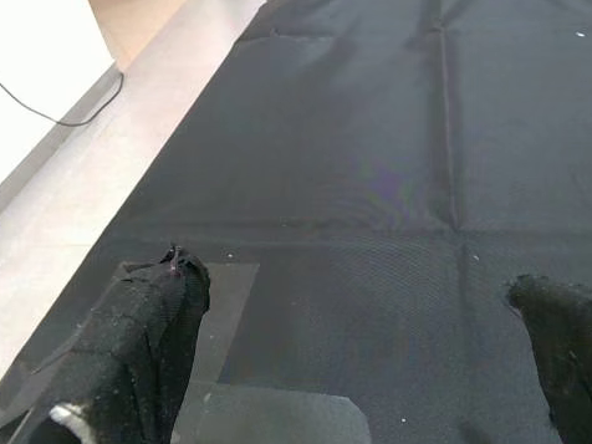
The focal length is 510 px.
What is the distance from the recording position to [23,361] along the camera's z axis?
0.210m

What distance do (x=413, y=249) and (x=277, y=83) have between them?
0.570ft

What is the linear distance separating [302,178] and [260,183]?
22 millimetres

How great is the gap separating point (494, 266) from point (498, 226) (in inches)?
0.94

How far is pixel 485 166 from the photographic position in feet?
0.812

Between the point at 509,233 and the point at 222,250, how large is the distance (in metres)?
0.128

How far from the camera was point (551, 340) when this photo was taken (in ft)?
0.283

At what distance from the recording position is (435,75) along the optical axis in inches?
12.52

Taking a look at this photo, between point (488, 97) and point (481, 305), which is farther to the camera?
point (488, 97)

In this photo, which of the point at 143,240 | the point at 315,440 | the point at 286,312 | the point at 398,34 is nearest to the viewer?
the point at 315,440

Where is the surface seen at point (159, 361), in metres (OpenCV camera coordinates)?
(-0.020, 0.021, 0.077)

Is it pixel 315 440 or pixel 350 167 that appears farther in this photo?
pixel 350 167

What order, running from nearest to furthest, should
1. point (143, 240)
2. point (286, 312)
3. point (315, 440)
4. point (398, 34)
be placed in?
point (315, 440) < point (286, 312) < point (143, 240) < point (398, 34)

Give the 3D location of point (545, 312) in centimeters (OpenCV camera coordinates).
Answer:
(4.5, 1.7, 8.9)

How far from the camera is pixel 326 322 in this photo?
196mm

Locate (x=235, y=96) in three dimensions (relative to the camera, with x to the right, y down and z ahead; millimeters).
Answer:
(-40, -83, 336)

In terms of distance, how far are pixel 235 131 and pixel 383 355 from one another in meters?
0.175

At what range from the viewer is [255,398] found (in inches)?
6.93

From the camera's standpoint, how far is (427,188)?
0.242 metres

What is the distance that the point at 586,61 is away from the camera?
306mm

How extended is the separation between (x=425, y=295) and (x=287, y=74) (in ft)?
0.682

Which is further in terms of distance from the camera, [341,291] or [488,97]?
[488,97]

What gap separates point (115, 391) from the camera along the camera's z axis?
65 millimetres
